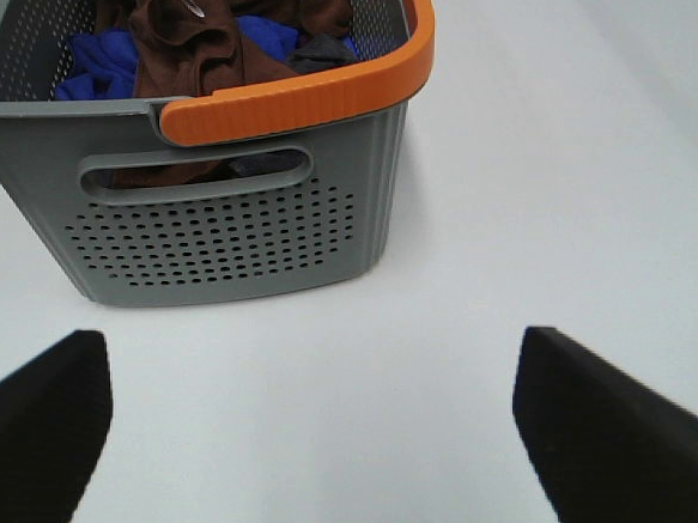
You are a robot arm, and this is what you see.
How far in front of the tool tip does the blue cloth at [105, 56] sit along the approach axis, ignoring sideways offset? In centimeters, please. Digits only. 38.1
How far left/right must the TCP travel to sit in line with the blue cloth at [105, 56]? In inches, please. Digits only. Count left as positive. 6.2
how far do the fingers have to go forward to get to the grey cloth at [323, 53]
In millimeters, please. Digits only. 407
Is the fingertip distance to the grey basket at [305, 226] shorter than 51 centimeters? yep
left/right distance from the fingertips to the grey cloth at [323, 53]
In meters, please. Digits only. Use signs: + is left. -0.015
